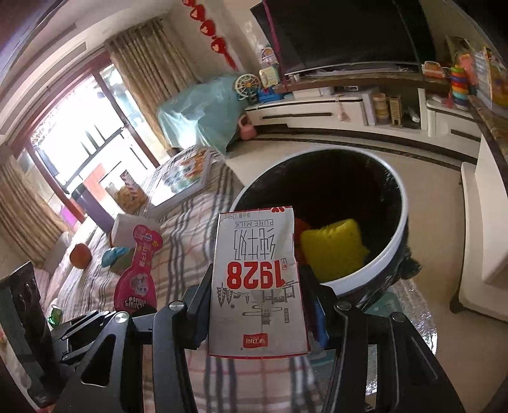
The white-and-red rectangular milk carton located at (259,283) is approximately 4.4 cm in width.
